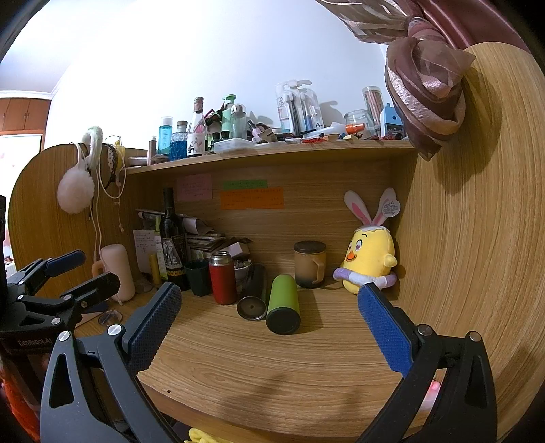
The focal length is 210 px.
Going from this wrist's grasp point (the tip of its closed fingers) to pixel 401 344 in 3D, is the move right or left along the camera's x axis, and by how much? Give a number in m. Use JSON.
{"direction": "right", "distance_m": 0.051}

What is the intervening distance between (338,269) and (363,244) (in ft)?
0.29

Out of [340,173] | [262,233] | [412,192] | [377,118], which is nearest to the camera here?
[412,192]

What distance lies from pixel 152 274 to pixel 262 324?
16.20 inches

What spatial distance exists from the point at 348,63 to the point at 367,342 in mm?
768

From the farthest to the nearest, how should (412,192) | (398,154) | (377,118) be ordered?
(377,118) → (398,154) → (412,192)

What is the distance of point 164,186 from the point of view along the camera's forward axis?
727 millimetres

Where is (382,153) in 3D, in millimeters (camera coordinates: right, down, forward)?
(258, -165, 407)

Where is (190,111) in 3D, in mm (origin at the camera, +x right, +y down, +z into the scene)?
(-292, -426, 660)

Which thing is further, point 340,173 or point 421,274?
point 340,173

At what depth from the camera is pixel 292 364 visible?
0.29 metres

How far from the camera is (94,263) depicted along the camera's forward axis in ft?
1.30

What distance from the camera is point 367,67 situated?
1.573 feet

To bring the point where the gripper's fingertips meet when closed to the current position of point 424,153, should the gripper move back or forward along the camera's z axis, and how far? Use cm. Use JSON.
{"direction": "forward", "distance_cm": 7.1}

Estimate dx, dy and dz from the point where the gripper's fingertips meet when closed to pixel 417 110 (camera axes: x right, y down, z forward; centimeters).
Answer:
(15.5, -15.8, 2.5)

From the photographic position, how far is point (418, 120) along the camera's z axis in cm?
16.1

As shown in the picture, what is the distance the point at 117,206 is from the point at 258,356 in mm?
570

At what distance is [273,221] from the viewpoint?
64.8cm

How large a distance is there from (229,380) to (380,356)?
255 millimetres

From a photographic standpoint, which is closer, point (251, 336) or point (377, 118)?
point (251, 336)

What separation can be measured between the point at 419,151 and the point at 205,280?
1.774ft

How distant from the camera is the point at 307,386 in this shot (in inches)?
9.52

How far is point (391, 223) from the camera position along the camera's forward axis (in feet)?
1.70

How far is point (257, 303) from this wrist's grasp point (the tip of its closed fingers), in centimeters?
32.8

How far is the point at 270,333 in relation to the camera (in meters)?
0.38

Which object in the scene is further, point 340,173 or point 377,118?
point 340,173

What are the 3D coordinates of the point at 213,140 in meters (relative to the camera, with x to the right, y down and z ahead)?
(-0.144, -0.225, 0.505)
